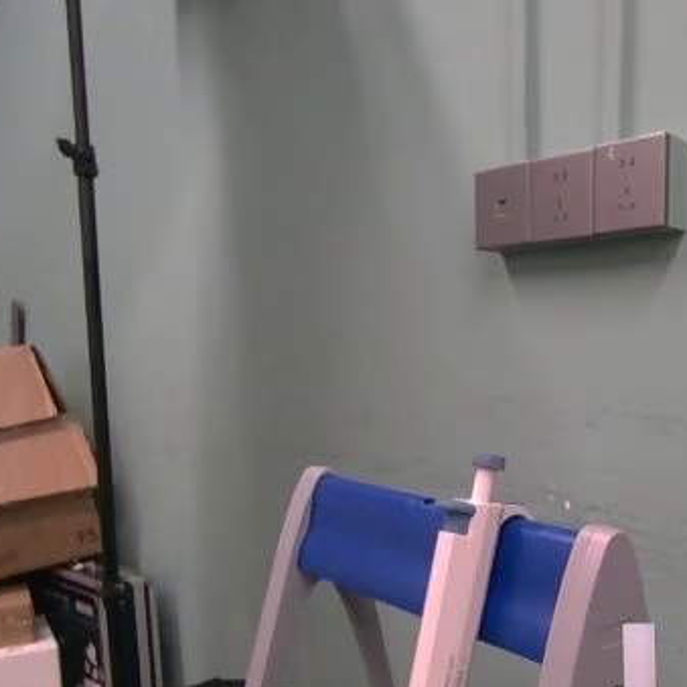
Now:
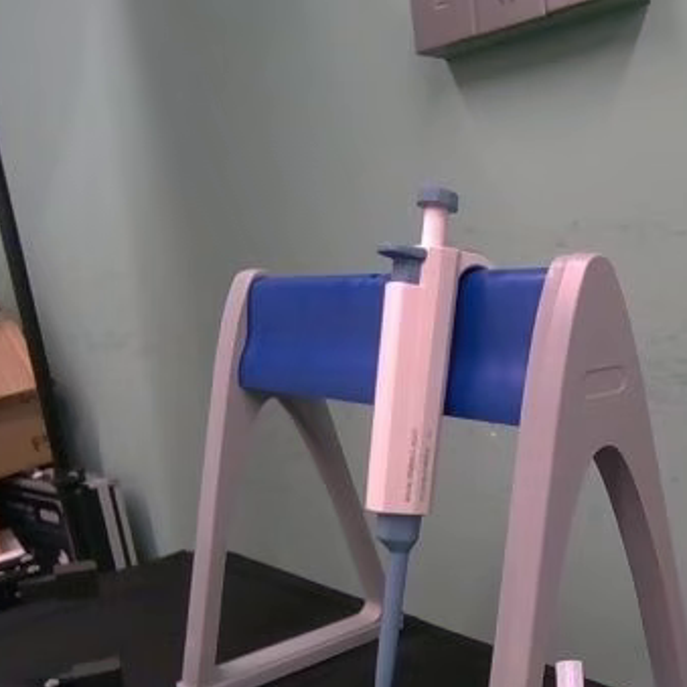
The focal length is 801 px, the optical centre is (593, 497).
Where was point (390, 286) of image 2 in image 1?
[442, 535]
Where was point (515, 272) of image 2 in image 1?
[549, 529]
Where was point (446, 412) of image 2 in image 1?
[480, 638]
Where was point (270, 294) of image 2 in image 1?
[334, 495]
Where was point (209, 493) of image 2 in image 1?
[260, 662]
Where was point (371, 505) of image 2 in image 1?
out of view
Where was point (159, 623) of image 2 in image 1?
out of view
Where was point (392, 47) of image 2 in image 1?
[454, 237]
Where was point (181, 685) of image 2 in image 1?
out of view
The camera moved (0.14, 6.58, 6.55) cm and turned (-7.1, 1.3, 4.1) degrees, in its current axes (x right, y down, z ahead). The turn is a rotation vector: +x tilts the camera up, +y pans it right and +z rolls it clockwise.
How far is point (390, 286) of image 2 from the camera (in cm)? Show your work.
In image 1: (442, 535)
Lens distortion: small
Corrected for the turn = (442, 535) rotated by (7.1, -1.3, -4.1) degrees = (422, 447)
Shift in y = 447 − 286 = 161 px
Pixels from centre = 447 − 497 = -50 px
Depth = (focal length × move down − pixels from centre × move ahead) / shift = (801 × 6.58 − (-50) × 6.55) / 161 = (5270.58 − (-327.5)) / 161 = 5598.08 / 161 = 34.8 cm
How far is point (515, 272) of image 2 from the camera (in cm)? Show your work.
In image 1: (549, 529)
Lens distortion: small
Corrected for the turn = (549, 529) rotated by (7.1, -1.3, -4.1) degrees = (529, 433)
Shift in y = 433 − 272 = 161 px
Pixels from centre = 433 − 497 = -64 px
Depth = (focal length × move down − pixels from centre × move ahead) / shift = (801 × 6.58 − (-64) × 6.55) / 161 = (5270.58 − (-419.2)) / 161 = 5689.78 / 161 = 35.3 cm
